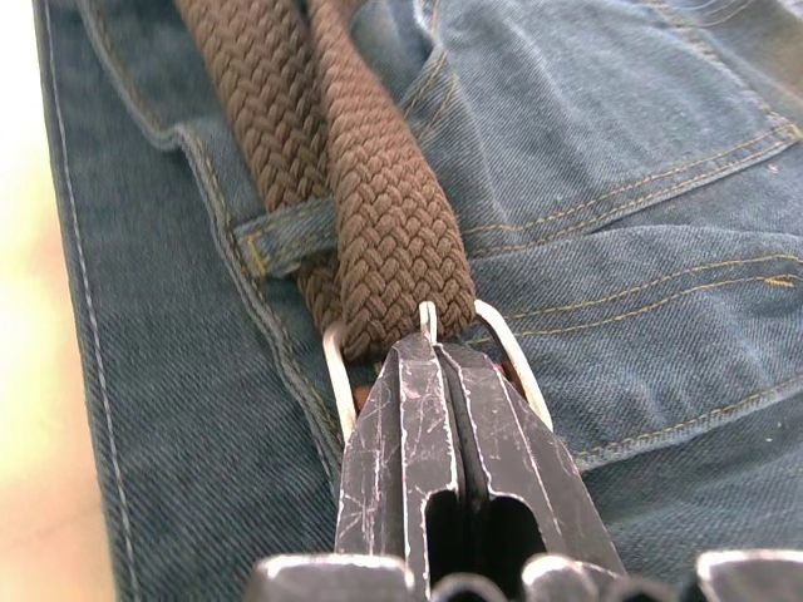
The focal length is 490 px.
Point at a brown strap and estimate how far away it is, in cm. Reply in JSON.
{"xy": [399, 245], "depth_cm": 10.2}
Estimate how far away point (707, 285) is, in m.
0.14
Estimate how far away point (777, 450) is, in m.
0.12
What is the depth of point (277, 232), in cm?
11.1
